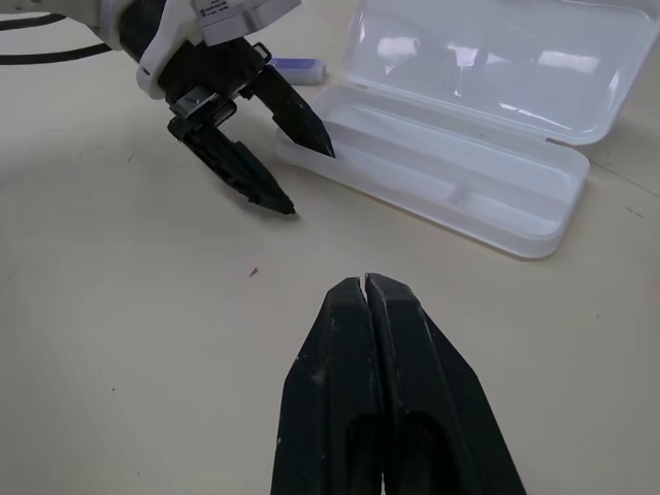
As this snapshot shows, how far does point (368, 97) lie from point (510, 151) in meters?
0.12

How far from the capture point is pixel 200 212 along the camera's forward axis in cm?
26.5

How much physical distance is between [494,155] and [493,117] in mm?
28

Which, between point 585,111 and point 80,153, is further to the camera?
point 80,153

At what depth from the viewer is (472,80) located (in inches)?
11.46

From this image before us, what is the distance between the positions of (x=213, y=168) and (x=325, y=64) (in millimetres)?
175

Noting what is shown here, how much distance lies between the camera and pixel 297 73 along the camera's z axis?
360mm

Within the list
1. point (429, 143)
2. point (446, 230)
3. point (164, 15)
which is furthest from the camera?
point (429, 143)

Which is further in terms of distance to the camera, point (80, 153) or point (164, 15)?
point (80, 153)

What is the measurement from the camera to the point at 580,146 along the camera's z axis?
28.6 cm

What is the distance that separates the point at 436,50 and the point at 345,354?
295 millimetres

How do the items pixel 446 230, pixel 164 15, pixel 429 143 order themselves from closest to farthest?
pixel 164 15 < pixel 446 230 < pixel 429 143

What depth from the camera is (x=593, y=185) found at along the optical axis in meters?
0.26

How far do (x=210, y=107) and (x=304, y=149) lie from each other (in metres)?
0.07

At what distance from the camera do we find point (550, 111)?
0.27 meters

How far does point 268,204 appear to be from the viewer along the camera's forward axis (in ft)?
0.83

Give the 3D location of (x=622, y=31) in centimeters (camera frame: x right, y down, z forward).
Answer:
(17.8, -13.0, 24.2)

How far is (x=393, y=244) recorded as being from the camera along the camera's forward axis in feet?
0.78

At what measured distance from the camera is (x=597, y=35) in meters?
0.25

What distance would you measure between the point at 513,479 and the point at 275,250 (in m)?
0.20

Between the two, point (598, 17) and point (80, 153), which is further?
point (80, 153)

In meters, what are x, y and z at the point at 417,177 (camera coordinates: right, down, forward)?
(0.062, -0.047, 0.275)

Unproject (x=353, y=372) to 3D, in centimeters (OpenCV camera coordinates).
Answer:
(0.4, 2.0, 6.4)
